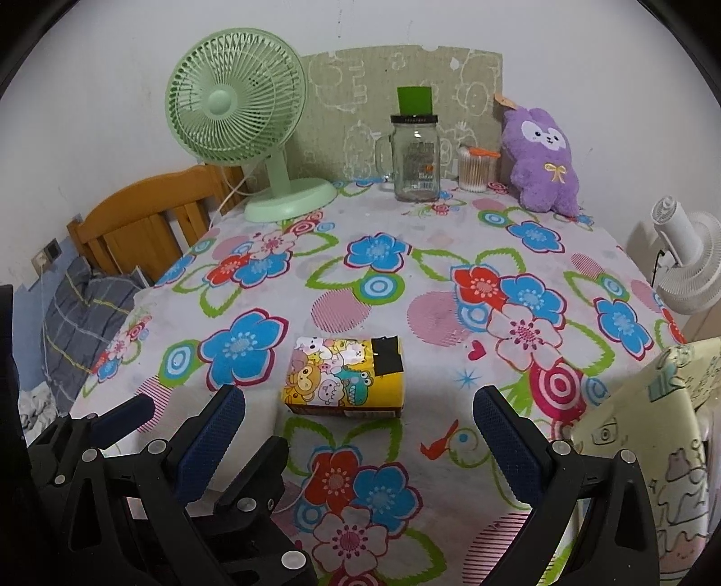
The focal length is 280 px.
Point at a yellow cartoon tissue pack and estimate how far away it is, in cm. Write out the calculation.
Pixel: (334, 377)
Endpoints: (286, 377), (403, 377)
Size in the image = 403 − 286 = 117 px
Actual size ≈ 7.3 cm
Distance from the camera = focal length × actual size ÷ size in the image = 280 × 7.3 ÷ 117 = 17.5 cm
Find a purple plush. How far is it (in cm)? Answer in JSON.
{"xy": [544, 176], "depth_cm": 32.7}
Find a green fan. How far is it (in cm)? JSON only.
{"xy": [236, 90], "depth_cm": 23.8}
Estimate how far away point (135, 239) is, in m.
0.657
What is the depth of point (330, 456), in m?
0.150
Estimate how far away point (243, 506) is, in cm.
7.3
